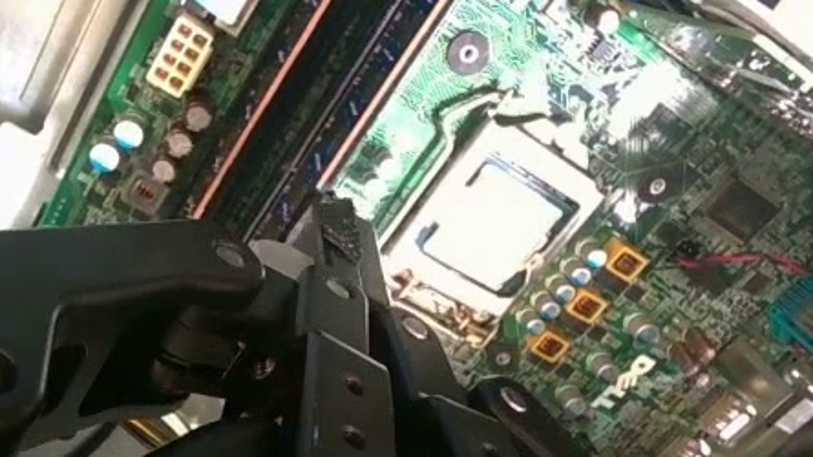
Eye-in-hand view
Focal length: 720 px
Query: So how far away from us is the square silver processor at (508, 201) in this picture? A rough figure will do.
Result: 22 cm.
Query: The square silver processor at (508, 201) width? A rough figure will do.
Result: 6 cm.
